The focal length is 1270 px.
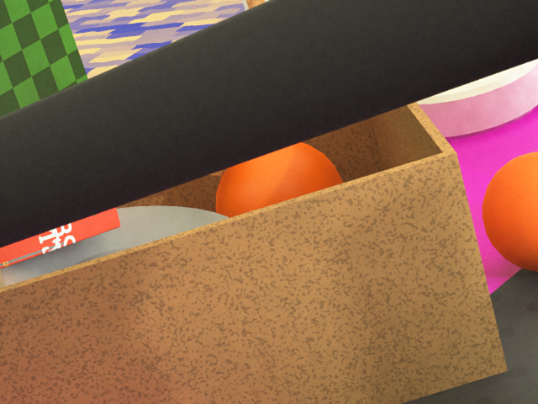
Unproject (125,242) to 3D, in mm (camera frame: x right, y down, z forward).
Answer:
(-84, 24, 747)

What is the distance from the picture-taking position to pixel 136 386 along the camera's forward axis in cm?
61.1

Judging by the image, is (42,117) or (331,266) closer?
(42,117)

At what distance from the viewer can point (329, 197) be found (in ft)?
1.927

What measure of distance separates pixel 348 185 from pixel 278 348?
8.8 centimetres

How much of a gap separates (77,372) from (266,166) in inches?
8.02

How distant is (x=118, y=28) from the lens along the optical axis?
4990 millimetres

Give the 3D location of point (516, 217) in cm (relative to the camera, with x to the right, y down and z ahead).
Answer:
(13.2, 0.8, 67.8)

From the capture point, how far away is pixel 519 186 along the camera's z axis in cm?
68.0

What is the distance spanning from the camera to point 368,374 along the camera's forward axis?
62.3 centimetres

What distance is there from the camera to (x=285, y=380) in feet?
2.031

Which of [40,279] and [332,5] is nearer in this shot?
[332,5]

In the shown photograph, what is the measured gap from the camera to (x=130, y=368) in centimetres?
60.7

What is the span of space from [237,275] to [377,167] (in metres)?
0.284

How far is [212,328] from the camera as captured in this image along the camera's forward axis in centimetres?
60.4

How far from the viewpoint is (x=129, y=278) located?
1.935ft

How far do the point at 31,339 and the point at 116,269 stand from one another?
53 mm

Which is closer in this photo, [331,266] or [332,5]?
[332,5]

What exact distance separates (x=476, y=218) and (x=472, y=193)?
0.039 m

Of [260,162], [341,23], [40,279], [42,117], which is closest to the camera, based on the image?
[341,23]

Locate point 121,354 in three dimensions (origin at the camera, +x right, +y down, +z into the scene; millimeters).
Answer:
(-70, 72, 603)

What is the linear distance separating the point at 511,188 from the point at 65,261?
254 millimetres

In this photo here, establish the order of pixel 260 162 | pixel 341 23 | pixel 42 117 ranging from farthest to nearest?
pixel 260 162
pixel 42 117
pixel 341 23
